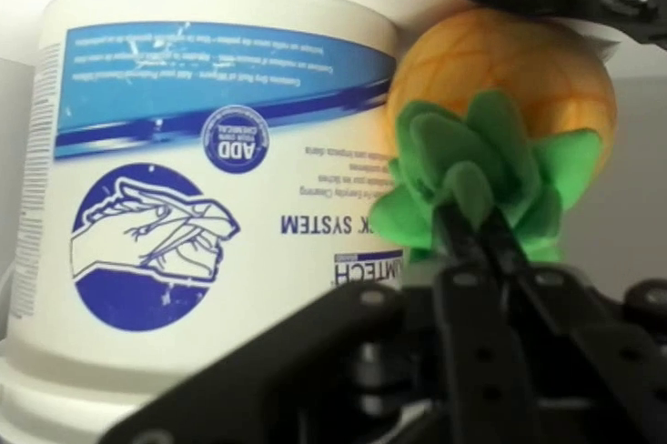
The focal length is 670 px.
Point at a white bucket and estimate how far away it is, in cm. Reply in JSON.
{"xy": [205, 160], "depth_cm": 22.5}
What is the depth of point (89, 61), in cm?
23.6
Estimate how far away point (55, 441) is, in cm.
22.5
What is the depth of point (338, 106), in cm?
24.4
